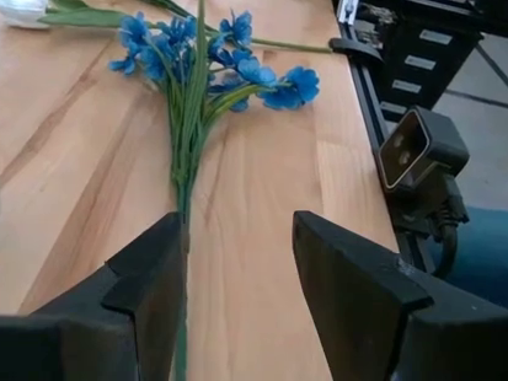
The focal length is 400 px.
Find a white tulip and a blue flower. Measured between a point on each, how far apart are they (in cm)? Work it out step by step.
White tulip: pixel (19, 1), depth: about 35.1 cm
Blue flower: pixel (238, 28), depth: about 32.1 cm
Offset in the image plane: about 19.4 cm
Depth offset = 35.1 - 32.1 = 3.0 cm
Straight-line distance = sqrt(offset in the image plane^2 + depth offset^2) = sqrt(19.4^2 + 3.0^2) = 19.6 cm
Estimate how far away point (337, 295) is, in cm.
7.8
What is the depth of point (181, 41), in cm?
30.6
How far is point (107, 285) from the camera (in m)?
0.065
